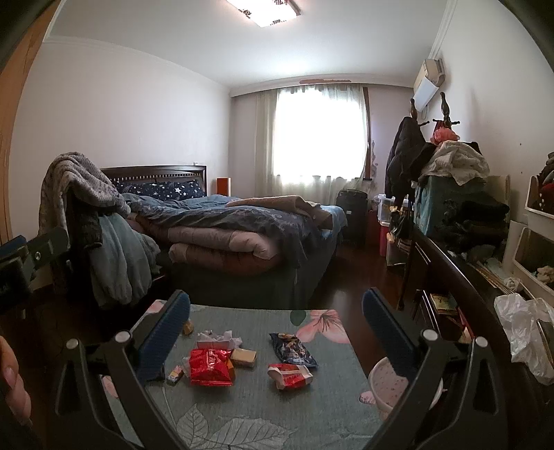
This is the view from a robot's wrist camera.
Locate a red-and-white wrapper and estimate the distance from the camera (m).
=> (289,376), 0.34 m
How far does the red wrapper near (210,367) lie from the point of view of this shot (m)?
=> ~0.32 m
